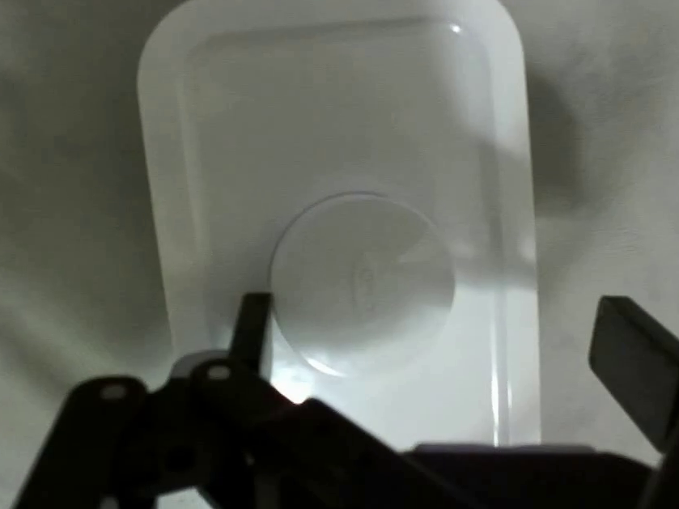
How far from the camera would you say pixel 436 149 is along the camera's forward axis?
186 millimetres

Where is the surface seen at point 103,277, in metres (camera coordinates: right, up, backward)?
(-0.075, -0.007, -0.187)

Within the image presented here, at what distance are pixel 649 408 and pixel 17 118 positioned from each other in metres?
0.186

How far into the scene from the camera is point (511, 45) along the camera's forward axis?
0.176m

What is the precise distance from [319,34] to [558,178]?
3.65 inches

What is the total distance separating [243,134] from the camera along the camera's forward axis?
177mm

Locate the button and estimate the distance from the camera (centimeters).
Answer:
(364, 282), 18.3 centimeters

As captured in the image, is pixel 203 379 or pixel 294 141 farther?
pixel 294 141

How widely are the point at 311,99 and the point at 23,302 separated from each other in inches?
4.34

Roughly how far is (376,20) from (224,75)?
4.7cm

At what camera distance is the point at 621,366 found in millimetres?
146

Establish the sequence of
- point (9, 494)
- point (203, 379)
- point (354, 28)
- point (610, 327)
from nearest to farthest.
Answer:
point (203, 379) → point (610, 327) → point (354, 28) → point (9, 494)

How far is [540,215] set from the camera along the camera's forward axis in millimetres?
202

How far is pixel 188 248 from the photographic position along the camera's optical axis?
6.94 inches

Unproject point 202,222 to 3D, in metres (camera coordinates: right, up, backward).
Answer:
(-0.041, 0.010, -0.178)

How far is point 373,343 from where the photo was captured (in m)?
0.186

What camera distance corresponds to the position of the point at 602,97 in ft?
0.650

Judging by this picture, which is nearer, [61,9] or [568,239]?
[61,9]
